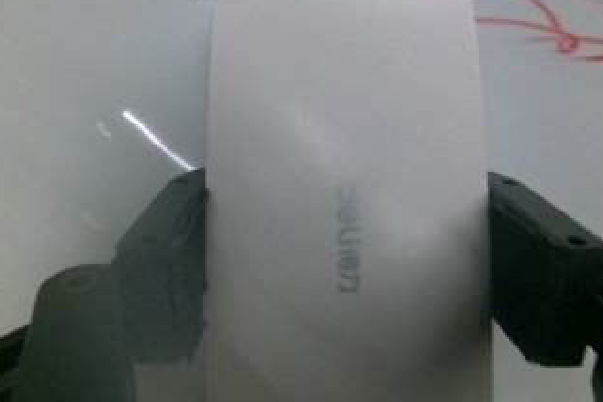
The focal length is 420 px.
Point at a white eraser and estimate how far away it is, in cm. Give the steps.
Location: (345, 303)
Opposite edges: (207, 179), (485, 179)
Size in pixels = 485 − 207 = 278 px
Physical size ≈ 5.8 cm
Depth = focal length × physical size / size in pixels = 420 × 5.8 / 278 = 8.8 cm
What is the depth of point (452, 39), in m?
0.089
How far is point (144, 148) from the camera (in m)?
0.124
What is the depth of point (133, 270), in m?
0.068
